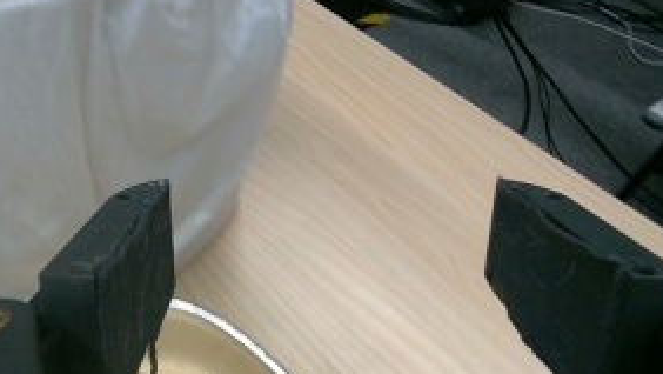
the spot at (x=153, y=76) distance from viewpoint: 20.9 cm
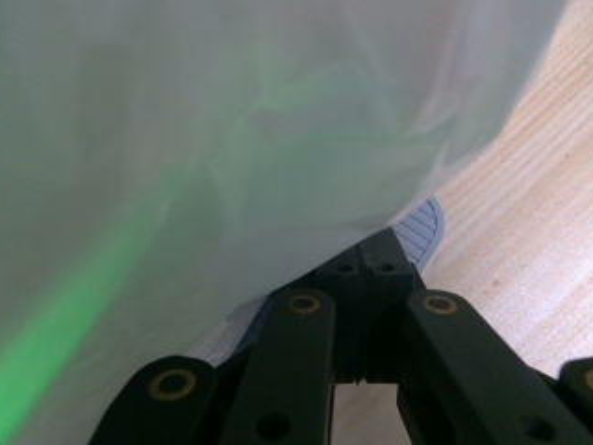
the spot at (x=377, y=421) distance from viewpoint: 10.5 cm
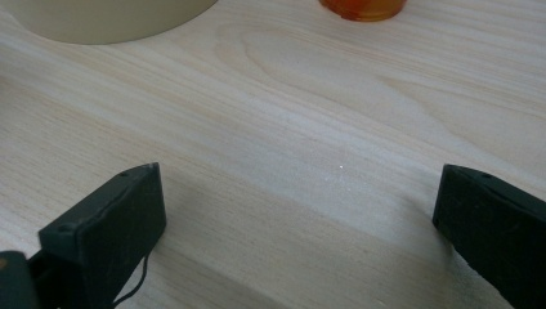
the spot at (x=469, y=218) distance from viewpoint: 7.3 cm
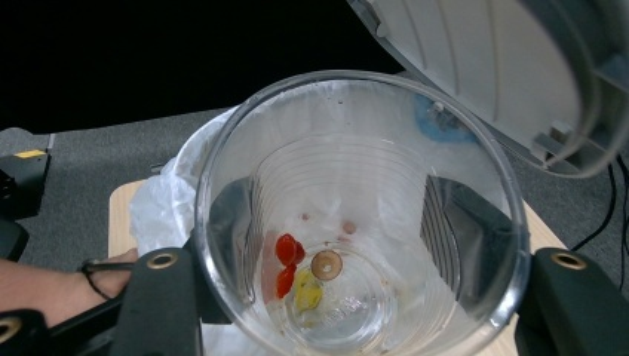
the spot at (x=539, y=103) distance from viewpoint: 15.0 cm
